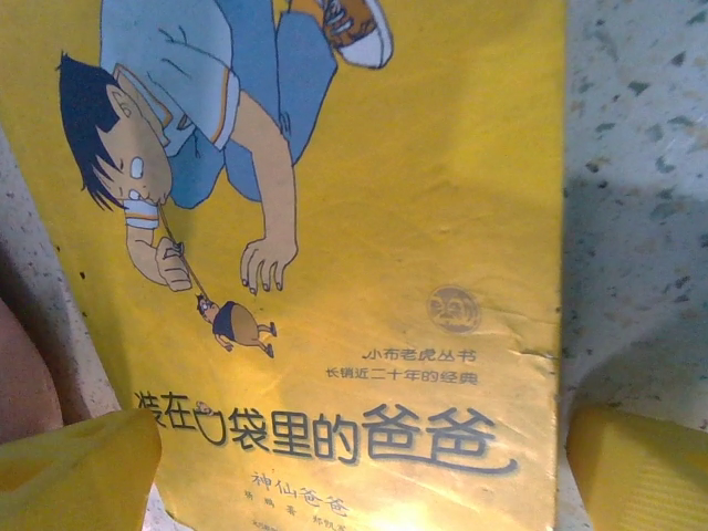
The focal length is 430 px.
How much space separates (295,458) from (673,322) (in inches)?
3.80

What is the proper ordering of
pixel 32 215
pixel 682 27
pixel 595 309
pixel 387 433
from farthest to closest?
pixel 32 215 > pixel 387 433 > pixel 595 309 > pixel 682 27

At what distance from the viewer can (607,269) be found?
80mm

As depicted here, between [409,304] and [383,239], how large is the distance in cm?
1.5

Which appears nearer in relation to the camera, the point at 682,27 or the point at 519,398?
the point at 682,27

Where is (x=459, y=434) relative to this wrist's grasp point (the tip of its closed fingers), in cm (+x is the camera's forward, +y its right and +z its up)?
(0.3, 2.2, -0.2)

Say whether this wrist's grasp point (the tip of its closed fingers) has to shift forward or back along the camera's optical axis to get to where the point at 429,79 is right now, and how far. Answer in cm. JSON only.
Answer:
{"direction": "back", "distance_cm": 2.1}

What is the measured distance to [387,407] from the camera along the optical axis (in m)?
0.101

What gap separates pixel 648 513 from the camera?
0.069 m

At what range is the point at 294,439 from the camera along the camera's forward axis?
11.8 centimetres

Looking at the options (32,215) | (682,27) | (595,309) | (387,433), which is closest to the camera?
(682,27)

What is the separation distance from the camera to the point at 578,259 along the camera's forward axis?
3.20 inches

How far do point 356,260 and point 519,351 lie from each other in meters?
0.037

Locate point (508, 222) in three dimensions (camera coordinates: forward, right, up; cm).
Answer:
(7.5, 2.7, 0.8)

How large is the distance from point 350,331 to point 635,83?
0.069m

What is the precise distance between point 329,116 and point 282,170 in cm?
1.5

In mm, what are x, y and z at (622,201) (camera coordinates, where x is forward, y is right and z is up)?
(75, 47, 12)

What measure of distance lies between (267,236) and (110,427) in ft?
0.158

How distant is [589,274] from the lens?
82 mm

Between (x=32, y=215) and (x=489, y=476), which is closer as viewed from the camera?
(x=489, y=476)

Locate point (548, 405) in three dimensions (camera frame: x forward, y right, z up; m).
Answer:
(0.085, 0.038, -0.027)

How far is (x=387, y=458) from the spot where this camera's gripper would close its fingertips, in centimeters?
2.0

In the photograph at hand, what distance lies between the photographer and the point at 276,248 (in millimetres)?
96

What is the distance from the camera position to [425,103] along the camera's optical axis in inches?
2.90

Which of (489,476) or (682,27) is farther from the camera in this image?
(489,476)

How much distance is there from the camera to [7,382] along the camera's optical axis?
0.529 feet

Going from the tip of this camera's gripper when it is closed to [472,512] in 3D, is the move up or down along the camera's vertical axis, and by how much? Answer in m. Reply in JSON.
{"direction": "down", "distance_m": 0.024}
